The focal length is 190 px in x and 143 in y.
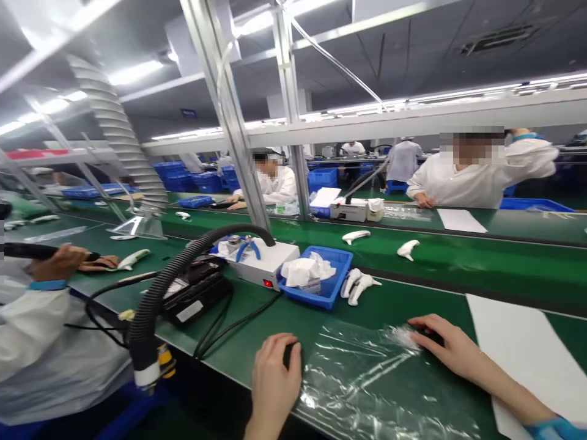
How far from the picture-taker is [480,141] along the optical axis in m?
0.768

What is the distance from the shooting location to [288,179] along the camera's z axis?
1344 mm

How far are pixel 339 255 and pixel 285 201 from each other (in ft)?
2.036

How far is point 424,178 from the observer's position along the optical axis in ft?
3.493

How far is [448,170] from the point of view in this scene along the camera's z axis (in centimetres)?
91.8

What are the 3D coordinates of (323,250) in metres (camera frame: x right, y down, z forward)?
(0.092, 0.126, 0.587)

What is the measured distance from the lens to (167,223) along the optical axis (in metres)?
1.175

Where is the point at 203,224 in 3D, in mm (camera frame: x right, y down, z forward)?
(-545, 33, 1178)

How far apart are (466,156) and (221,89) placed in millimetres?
1021

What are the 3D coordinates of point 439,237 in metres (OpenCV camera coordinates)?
(0.816, 0.129, 1.046)

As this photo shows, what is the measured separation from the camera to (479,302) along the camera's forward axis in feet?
1.350

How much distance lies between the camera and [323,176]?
3327mm

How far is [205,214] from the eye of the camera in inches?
47.49

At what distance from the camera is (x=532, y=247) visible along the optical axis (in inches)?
28.75
